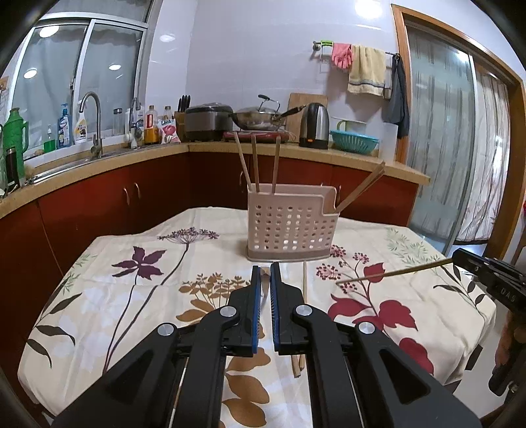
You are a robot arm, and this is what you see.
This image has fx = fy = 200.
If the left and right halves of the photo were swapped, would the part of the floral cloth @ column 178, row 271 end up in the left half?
no
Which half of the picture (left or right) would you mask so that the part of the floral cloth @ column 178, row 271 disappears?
left
